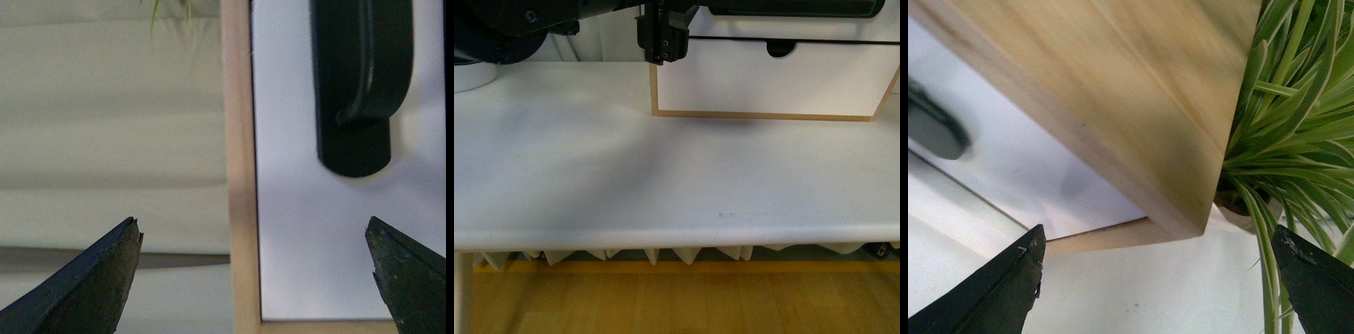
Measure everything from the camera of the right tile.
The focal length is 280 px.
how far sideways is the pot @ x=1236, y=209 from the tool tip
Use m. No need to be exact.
Approximately 0.08 meters to the right.
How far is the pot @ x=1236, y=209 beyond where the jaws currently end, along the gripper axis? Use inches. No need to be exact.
Still 5 inches.
